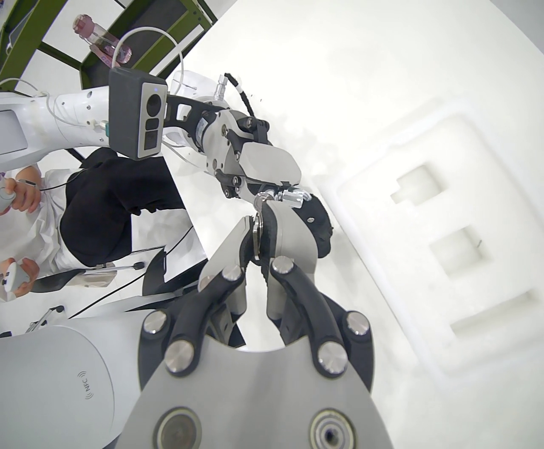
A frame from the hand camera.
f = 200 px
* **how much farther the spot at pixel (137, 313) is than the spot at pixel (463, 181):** 19.6 cm
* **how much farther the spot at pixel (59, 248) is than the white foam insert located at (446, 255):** 40.9 cm
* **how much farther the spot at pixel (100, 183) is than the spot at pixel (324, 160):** 21.9 cm
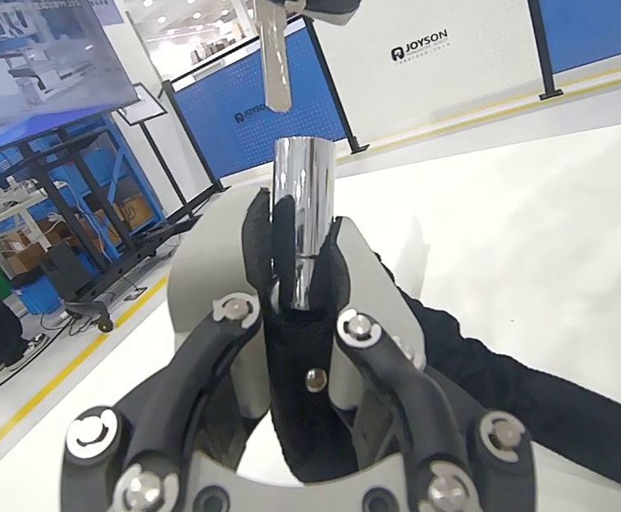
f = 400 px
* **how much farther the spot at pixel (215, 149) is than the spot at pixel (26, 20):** 187.3 cm
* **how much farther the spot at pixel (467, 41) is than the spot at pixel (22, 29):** 72.0 cm
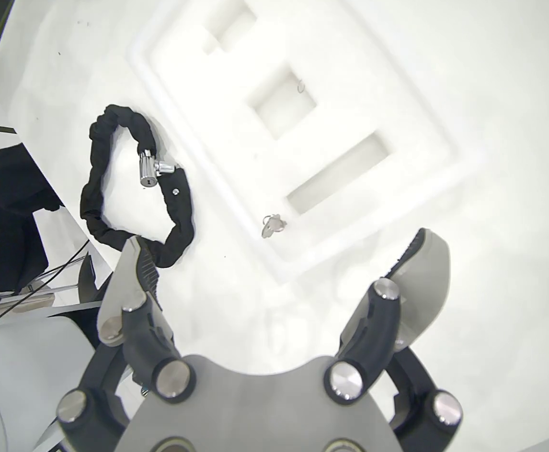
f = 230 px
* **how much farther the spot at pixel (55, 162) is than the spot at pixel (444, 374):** 11.8 cm
